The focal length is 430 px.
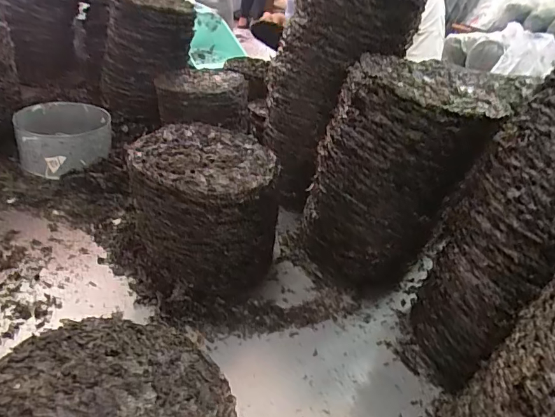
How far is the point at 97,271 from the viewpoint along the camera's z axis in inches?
24.08

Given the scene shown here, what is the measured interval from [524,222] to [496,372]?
148 millimetres

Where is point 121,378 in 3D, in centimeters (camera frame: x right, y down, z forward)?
(-13.1, 14.2, 35.1)

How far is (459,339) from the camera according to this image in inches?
21.38

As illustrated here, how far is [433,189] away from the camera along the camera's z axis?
1.871 ft

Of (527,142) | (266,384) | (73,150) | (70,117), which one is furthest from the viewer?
(70,117)

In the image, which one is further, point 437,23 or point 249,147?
point 437,23

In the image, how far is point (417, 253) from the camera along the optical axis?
0.696 metres

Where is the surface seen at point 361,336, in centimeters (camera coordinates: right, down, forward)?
(11.3, 17.6, 61.0)

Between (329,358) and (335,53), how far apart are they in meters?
0.437

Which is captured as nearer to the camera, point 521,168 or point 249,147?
point 521,168

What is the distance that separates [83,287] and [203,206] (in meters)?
0.223

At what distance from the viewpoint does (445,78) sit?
2.075 feet

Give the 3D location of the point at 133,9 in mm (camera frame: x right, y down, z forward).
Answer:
(-311, -427, 907)

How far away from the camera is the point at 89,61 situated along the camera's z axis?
1.196m

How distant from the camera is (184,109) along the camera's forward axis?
0.896m

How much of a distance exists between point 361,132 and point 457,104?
11.5 centimetres

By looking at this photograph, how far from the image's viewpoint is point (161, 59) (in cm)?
96.5

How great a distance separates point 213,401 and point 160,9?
82.9 cm

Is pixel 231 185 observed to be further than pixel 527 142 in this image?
Yes

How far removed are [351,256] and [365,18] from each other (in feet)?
1.156

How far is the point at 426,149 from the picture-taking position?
54.4cm

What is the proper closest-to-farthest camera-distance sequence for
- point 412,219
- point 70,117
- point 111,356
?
point 111,356
point 412,219
point 70,117
